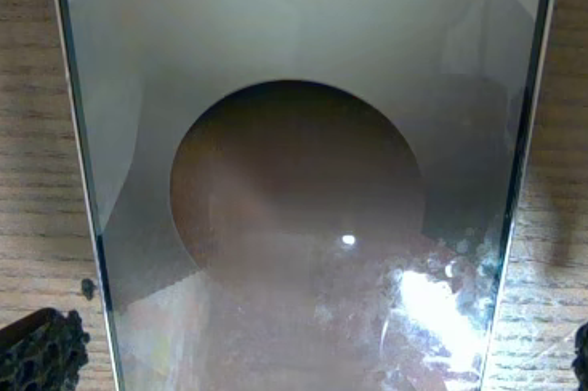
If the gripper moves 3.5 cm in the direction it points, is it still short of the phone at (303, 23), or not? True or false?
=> False.
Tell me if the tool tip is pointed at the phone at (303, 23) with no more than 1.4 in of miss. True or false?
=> False.
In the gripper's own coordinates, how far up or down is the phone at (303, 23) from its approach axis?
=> Up 5.4 cm.
